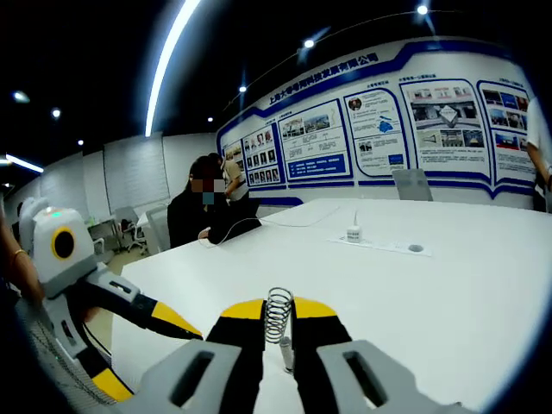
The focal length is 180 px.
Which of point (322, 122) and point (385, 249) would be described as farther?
point (322, 122)

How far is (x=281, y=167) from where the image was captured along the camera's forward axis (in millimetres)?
3038

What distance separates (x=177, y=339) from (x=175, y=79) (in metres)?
3.484

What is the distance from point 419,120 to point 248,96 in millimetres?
3123

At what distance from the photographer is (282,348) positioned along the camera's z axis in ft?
0.432

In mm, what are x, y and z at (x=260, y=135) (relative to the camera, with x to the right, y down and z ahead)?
(-342, -1459, 3192)

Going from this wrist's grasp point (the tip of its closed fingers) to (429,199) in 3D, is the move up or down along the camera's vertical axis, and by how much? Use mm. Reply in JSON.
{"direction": "up", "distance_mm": 171}

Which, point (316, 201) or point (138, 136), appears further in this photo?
point (138, 136)

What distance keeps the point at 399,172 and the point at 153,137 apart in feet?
16.369

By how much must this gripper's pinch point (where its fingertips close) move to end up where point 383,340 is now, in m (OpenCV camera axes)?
(0.122, 0.092, 0.027)

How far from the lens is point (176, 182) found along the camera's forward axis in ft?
13.256

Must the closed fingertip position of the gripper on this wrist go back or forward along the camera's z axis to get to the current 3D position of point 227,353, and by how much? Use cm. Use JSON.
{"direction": "back", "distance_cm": 7.7}

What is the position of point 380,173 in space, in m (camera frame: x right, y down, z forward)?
(1.196, -0.466, 1.865)

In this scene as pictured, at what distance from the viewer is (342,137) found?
207.6 cm

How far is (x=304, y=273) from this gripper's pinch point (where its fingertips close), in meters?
0.238

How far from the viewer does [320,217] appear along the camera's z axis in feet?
2.443

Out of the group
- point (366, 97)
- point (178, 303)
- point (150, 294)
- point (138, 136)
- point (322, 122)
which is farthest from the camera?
point (138, 136)

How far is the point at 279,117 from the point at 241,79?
114.3cm

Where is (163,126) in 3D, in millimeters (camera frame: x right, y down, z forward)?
(-2968, -2235, 3579)

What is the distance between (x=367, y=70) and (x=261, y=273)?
2432 millimetres

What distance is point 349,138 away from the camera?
201.6 cm

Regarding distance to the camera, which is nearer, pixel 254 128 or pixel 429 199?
pixel 429 199

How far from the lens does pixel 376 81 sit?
1475 millimetres

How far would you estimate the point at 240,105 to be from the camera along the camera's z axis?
339.2 centimetres

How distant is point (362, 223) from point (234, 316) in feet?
1.942

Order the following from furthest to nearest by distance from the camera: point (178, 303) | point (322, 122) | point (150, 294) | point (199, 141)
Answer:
point (199, 141) → point (322, 122) → point (150, 294) → point (178, 303)

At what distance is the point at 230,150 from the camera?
160.57 inches
